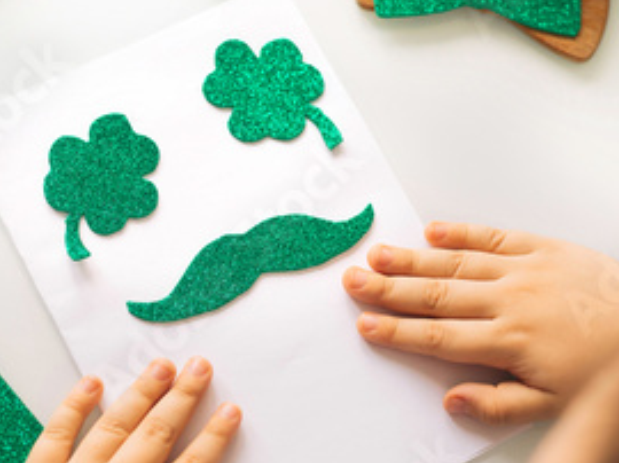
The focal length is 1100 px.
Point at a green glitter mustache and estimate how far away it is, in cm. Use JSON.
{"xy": [253, 262], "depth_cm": 44.6}
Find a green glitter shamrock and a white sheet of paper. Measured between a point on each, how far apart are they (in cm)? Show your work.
Green glitter shamrock: pixel (102, 179), depth ≈ 44.8 cm
White sheet of paper: pixel (273, 328), depth ≈ 44.3 cm
Difference across the image ≈ 9.3 cm
Depth difference = 44.8 − 44.3 = 0.5 cm
Straight-line distance = √(difference across the image² + depth difference²) = √(9.3² + 0.5²) = 9.3 cm
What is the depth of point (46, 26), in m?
0.459
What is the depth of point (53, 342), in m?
0.440
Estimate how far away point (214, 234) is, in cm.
44.9
